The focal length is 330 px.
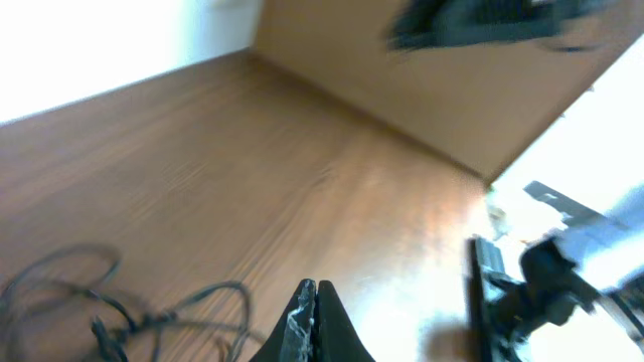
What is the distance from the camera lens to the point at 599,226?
0.39 m

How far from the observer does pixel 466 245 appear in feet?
2.14

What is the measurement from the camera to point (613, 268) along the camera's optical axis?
0.38 m

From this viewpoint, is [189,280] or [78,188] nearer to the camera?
[189,280]

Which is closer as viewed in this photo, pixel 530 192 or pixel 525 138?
pixel 525 138

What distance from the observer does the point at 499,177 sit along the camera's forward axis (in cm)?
92.5

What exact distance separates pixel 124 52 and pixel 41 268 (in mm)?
409

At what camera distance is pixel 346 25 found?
34.09 inches

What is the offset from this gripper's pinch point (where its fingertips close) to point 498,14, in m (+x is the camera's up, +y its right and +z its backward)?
(0.137, 0.110, -0.105)

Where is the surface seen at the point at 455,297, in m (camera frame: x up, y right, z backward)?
(-0.189, 0.217, -0.530)

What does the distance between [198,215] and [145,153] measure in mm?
145

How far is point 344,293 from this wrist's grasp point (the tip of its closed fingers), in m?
0.38

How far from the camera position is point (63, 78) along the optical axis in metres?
0.49

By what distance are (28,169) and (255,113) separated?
40.5 centimetres

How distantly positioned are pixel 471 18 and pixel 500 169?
2.720 feet

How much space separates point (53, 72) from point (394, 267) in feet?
1.95

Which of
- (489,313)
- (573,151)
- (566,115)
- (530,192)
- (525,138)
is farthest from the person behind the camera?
(530,192)

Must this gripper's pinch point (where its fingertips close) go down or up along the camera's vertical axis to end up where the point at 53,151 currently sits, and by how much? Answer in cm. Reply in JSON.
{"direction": "up", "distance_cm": 7.5}

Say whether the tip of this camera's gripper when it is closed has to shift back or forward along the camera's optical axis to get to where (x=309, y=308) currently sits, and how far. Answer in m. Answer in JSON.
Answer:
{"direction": "back", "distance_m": 0.021}

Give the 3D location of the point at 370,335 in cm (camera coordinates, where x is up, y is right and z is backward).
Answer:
(-19.7, 6.2, -41.7)

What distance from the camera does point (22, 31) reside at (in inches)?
16.31

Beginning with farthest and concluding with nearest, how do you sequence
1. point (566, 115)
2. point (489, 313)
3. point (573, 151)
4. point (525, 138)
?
point (573, 151), point (525, 138), point (566, 115), point (489, 313)

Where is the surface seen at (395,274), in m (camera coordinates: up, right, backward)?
(-0.146, 0.116, -0.516)

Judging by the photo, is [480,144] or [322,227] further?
[480,144]

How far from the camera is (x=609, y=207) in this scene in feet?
1.29

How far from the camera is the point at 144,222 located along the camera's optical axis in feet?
1.35

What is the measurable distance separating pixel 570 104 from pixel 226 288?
866mm
